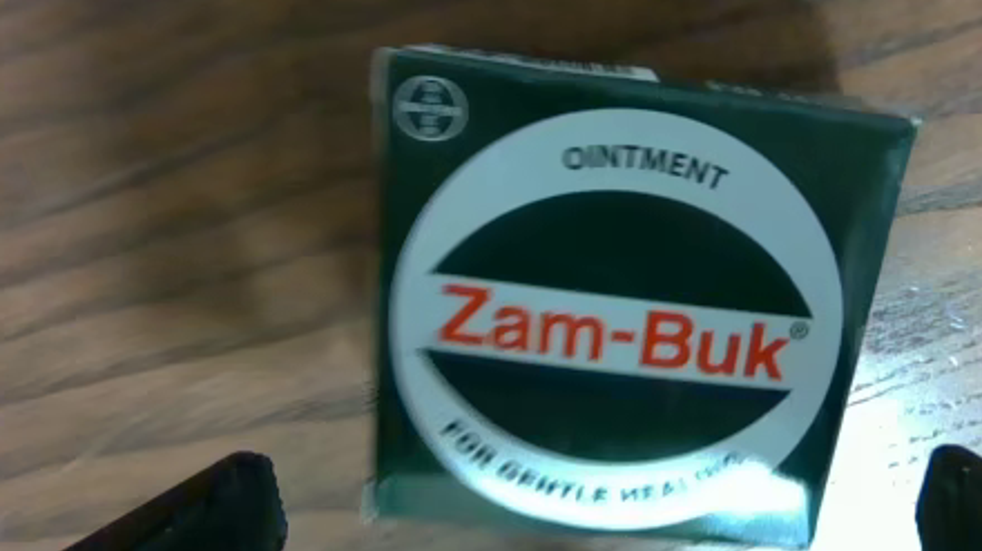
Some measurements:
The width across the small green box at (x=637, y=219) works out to 2.3 in.
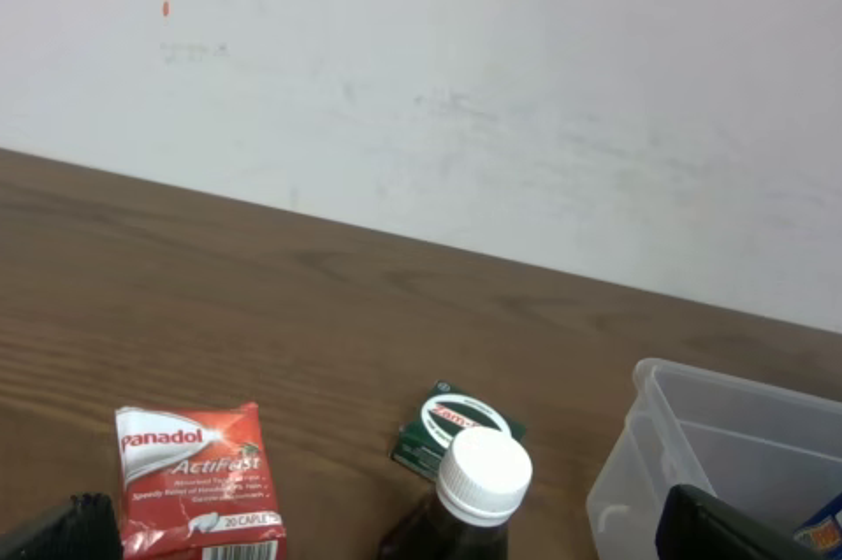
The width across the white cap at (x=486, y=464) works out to 1.1 in.
